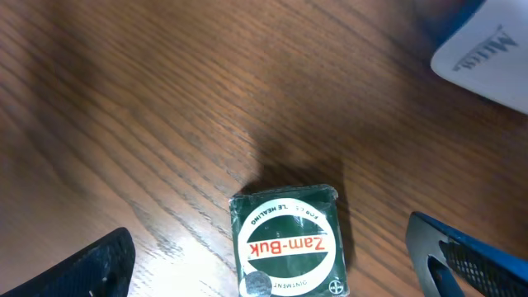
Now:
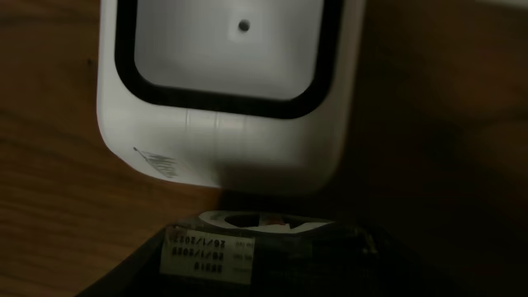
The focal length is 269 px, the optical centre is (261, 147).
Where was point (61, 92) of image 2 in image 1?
out of view
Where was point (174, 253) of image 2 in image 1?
on the gripper
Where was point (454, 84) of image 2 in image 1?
out of view
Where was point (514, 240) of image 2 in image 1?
out of view
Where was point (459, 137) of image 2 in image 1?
out of view
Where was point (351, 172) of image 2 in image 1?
out of view
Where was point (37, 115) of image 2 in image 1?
out of view
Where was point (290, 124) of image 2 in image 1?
out of view
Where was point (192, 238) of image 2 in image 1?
on the gripper
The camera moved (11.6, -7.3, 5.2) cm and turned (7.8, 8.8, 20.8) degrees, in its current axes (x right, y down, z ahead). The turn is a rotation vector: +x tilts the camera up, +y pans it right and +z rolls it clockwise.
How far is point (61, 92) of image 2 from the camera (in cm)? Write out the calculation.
In image 1: out of view, so can't triangulate
Estimated depth ≈ 15.2 cm
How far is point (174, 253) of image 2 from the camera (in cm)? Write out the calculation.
In image 1: it moves with the camera, so can't triangulate
Estimated depth ≈ 6.3 cm
